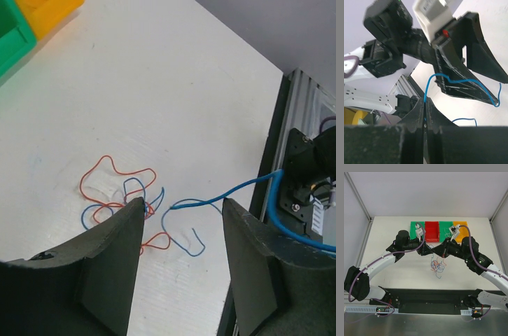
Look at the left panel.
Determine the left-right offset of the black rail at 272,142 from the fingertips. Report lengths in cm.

17.5 cm right

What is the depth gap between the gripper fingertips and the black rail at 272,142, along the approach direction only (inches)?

12.2 in

